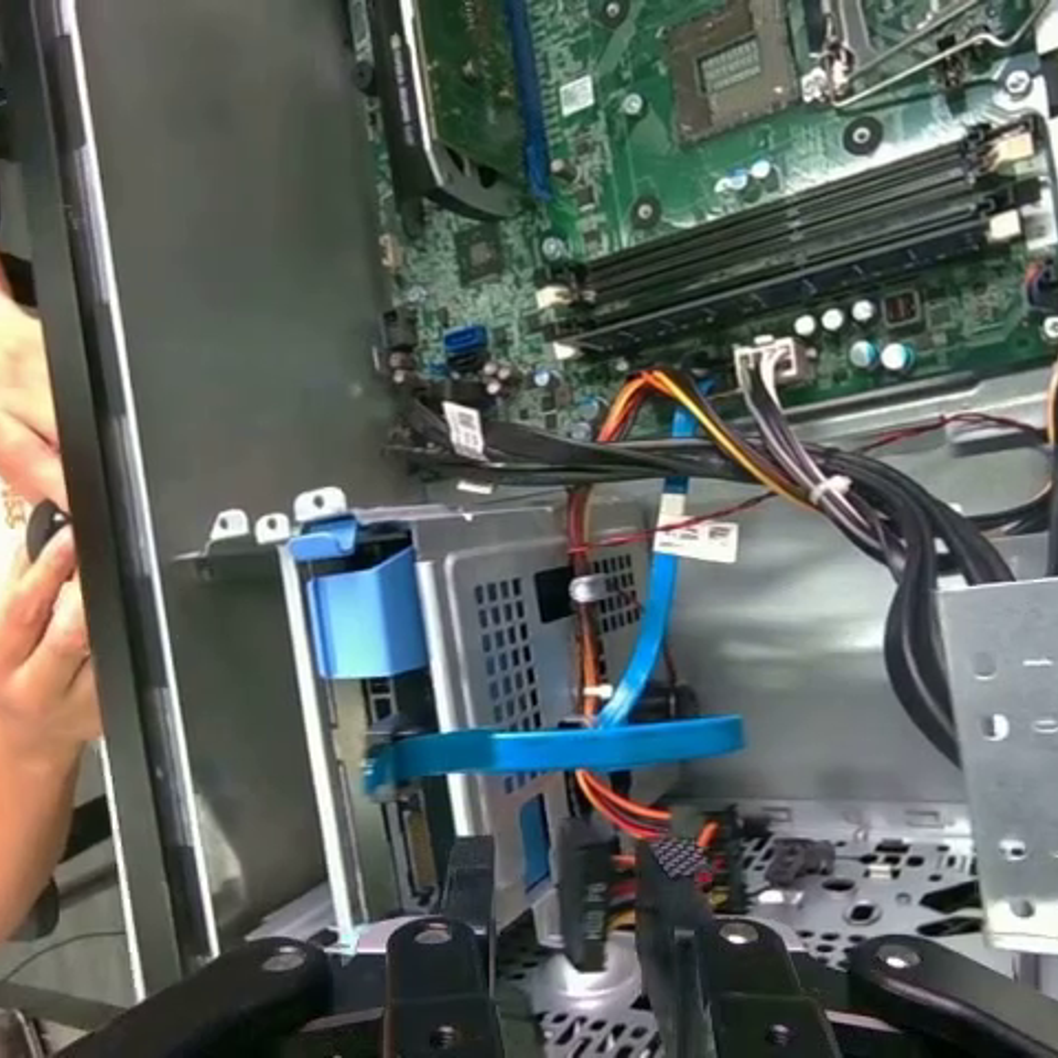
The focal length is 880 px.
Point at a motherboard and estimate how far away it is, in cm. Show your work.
Pixel: (622, 186)
Edge pixels: (382, 219), (1056, 219)
Apparent size = 1056 - 382 = 674 px
Real size ~ 25.2 cm
Distance from the camera = focal length * real size / apparent size = 880 * 25.2 / 674 = 32.9 cm
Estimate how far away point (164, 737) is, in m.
0.24
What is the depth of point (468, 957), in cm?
10.9
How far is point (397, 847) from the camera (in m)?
0.22
